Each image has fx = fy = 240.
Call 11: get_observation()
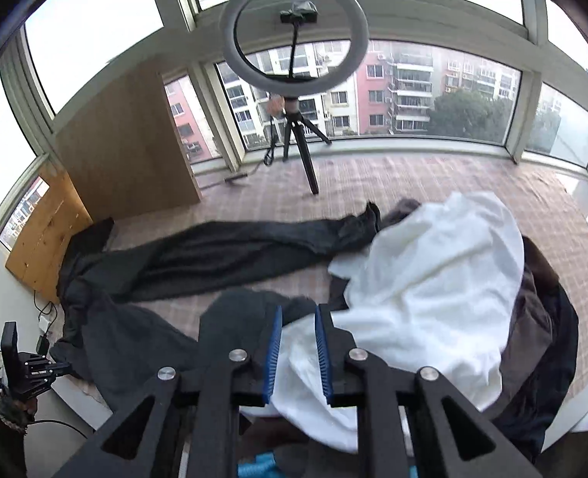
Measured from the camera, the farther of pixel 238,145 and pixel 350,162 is pixel 238,145.
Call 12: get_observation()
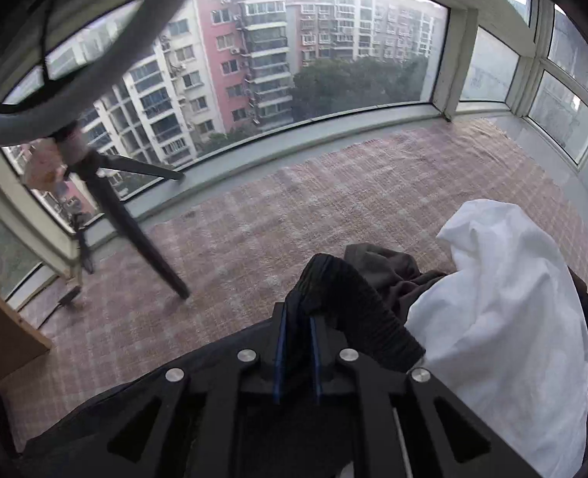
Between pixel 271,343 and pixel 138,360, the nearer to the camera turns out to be pixel 271,343.
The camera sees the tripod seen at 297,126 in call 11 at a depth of 446 millimeters.
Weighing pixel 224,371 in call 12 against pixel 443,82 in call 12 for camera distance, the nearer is pixel 224,371 in call 12.
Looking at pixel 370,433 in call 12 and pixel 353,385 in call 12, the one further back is pixel 353,385 in call 12.
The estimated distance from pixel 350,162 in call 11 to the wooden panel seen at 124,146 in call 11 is 573 millimeters.
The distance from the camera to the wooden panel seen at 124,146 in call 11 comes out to 463 millimeters.
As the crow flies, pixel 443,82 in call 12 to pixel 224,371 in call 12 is 632 millimeters.
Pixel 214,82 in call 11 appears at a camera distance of 461 millimeters.
